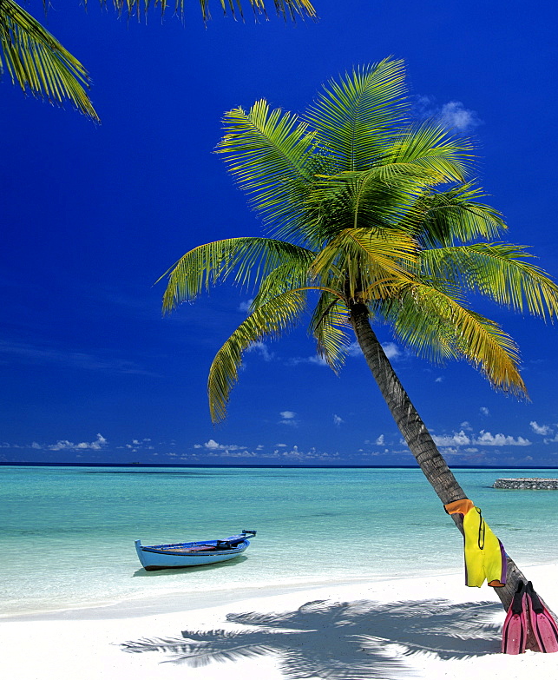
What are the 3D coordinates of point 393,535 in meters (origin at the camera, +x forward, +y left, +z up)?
(20.15, -3.79, -6.41)

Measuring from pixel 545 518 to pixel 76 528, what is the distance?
18.4 m

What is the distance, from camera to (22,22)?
4499 mm

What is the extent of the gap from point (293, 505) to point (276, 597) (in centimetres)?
2425

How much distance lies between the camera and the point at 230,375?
7.28m

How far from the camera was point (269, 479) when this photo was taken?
80.3 metres

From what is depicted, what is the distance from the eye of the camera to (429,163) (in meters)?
6.37

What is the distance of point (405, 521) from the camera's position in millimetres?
24472

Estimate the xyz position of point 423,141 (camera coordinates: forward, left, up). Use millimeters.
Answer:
(6622, -1613, 2226)

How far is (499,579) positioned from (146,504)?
31.7 metres

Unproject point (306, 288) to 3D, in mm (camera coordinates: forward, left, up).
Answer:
(6962, -324, 598)

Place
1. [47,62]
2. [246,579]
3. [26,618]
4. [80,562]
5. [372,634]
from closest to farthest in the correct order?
[47,62]
[372,634]
[26,618]
[246,579]
[80,562]

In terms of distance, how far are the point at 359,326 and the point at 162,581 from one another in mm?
8604

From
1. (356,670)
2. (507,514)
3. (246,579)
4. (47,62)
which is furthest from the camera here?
(507,514)

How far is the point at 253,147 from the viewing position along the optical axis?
277 inches

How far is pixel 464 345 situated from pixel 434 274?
44.9 inches

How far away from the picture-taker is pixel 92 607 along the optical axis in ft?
34.5

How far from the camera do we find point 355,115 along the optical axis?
6925mm

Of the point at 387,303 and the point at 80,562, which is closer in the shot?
the point at 387,303

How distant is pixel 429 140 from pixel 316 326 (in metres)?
2.88

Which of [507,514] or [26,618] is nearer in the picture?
[26,618]

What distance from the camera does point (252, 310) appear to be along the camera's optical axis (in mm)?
7654

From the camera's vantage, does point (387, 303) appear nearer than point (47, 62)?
No
